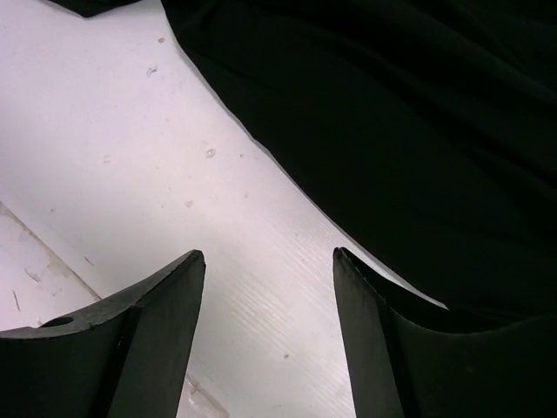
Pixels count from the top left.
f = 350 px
Let me know the depth of the trousers @ (392, 131). Use metres. Just the number. 0.252
Which is the closer of the two, the surface at (383, 153) or the surface at (141, 373)? surface at (141, 373)
How far back from the lens is the surface at (489, 173), in metres? Just the number. 0.254
What is the depth value of the surface at (329, 172), in metres? Just the number. 0.265
how far is it the trousers @ (392, 131) to the surface at (383, 153)
Use metres. Just the number. 0.017
How much extra depth does the surface at (324, 197) have over the surface at (169, 384), in metres? Just the number. 0.167
